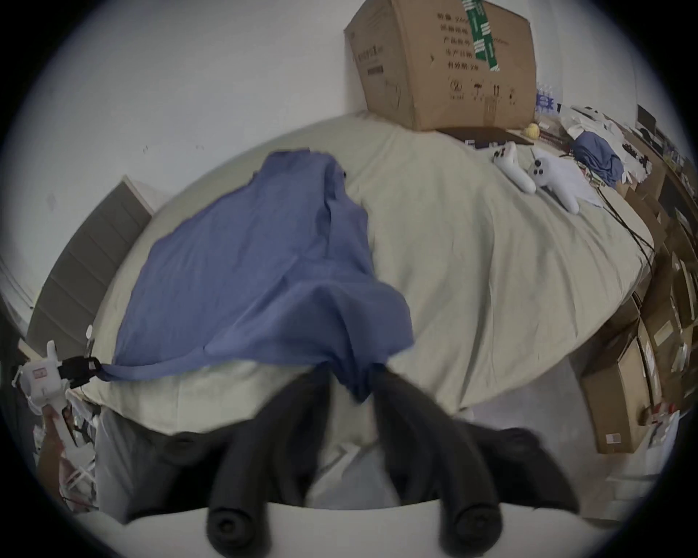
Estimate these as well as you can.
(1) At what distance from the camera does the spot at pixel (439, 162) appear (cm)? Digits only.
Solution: 36.8
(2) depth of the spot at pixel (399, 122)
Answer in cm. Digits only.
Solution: 58.0
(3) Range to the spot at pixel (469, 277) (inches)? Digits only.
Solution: 8.2
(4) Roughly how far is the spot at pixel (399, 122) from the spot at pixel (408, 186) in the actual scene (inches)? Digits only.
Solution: 18.4
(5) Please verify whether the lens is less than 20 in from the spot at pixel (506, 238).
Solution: Yes
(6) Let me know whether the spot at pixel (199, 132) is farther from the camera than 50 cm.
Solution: Yes
